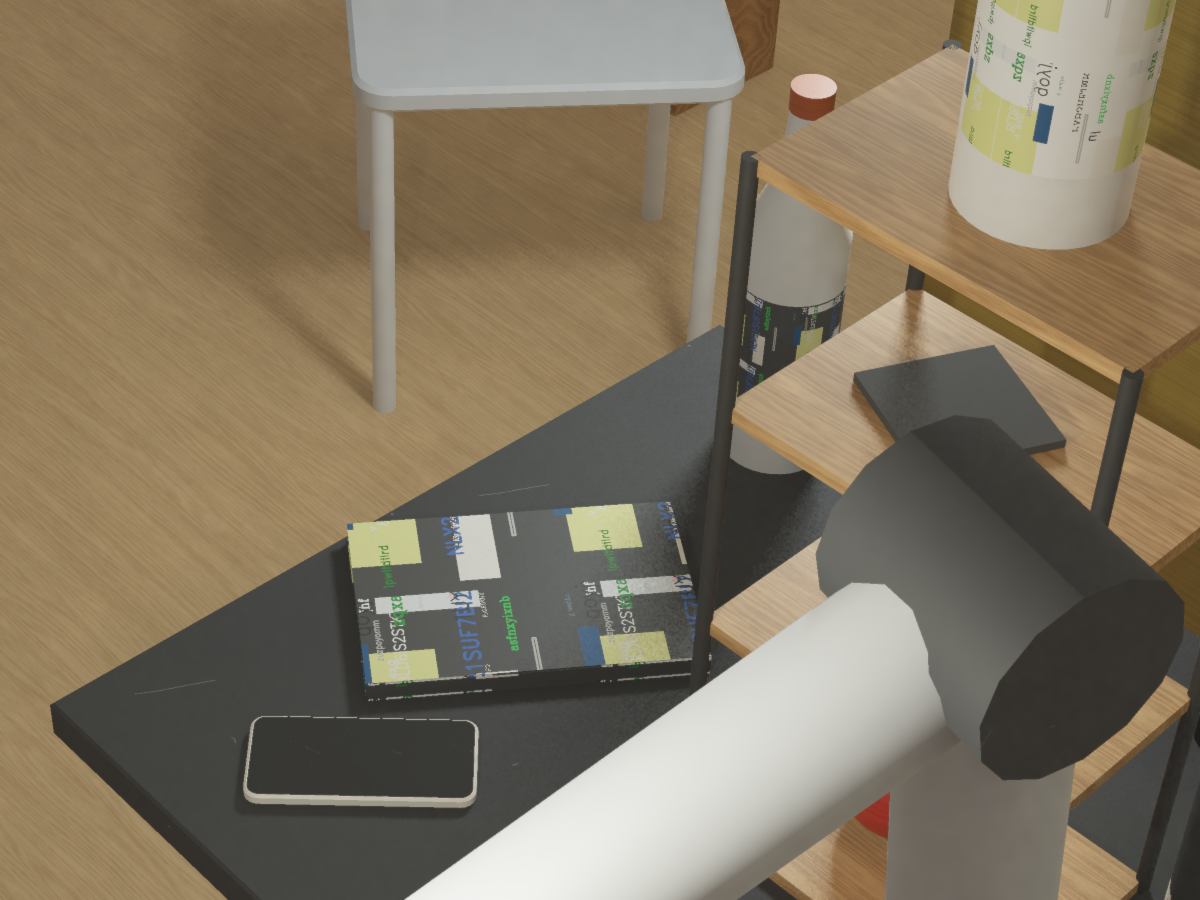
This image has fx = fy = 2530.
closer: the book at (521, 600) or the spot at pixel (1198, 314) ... the spot at pixel (1198, 314)
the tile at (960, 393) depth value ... 1.36m
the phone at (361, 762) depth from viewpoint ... 1.57m
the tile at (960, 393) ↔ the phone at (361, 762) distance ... 0.46m
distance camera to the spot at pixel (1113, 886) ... 1.52m
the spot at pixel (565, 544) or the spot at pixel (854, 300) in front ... the spot at pixel (565, 544)
